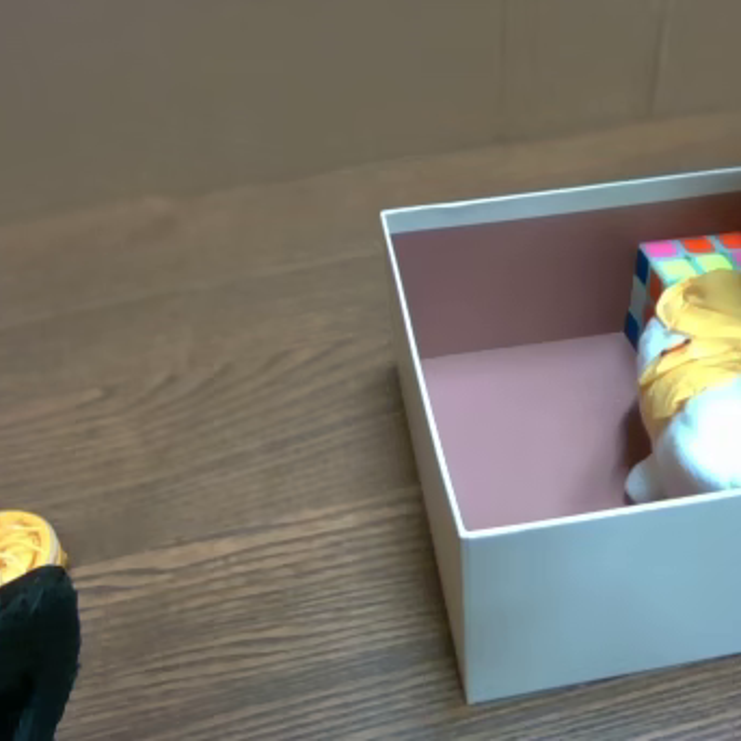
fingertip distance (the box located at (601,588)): 11.5 centimeters.
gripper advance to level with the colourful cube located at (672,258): 25.7 centimeters.
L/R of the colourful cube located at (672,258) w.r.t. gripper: Right.
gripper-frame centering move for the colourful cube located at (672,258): Right 12.2 centimeters, down 3.6 centimeters.
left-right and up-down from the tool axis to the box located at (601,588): Right 5.0 centimeters, down 7.1 centimeters.
